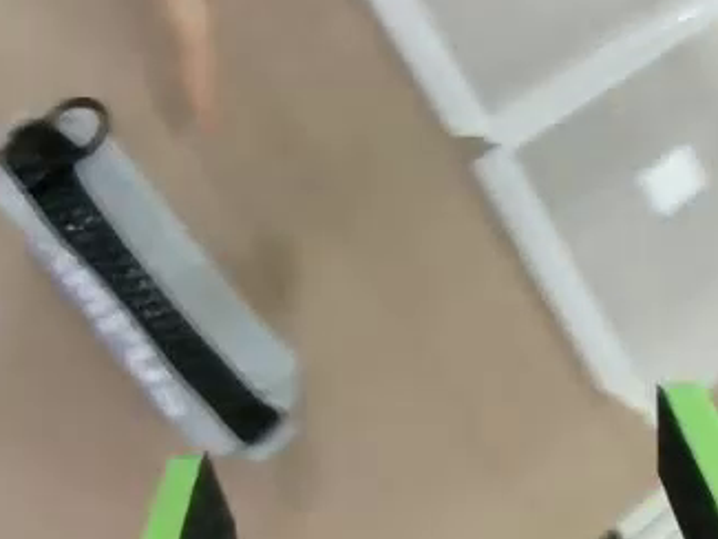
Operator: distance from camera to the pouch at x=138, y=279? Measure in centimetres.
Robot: Its depth is about 38.4 cm.
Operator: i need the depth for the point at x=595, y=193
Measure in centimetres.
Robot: 54.8 cm or so.
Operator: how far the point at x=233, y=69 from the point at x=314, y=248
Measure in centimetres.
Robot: About 12.3 cm, straight-line.
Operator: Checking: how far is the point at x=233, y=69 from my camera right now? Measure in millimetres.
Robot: Around 483 mm.
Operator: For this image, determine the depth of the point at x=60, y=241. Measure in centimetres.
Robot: I'd say 37.7 cm.
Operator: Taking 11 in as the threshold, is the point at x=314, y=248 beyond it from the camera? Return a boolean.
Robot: True
